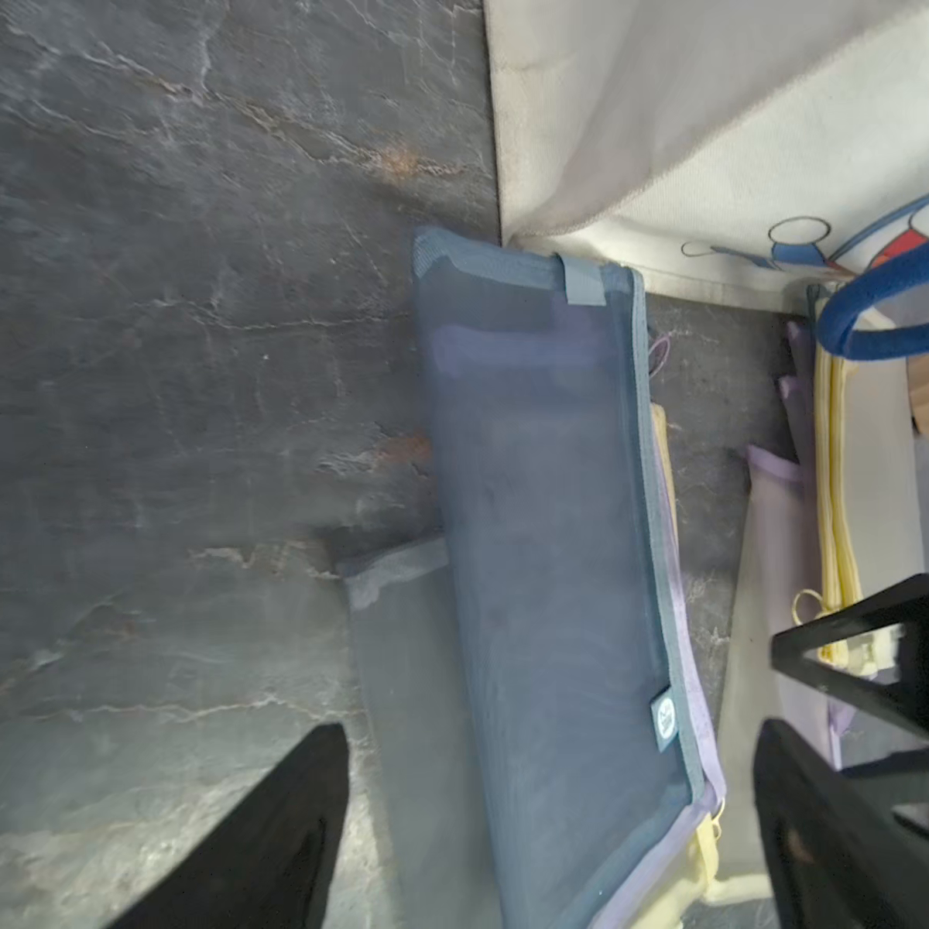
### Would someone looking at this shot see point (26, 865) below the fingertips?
Yes.

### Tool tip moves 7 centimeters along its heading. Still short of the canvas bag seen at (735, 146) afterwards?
Yes

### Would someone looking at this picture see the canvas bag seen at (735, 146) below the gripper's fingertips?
No.

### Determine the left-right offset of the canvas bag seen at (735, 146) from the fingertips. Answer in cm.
About 6.5 centimeters to the right.

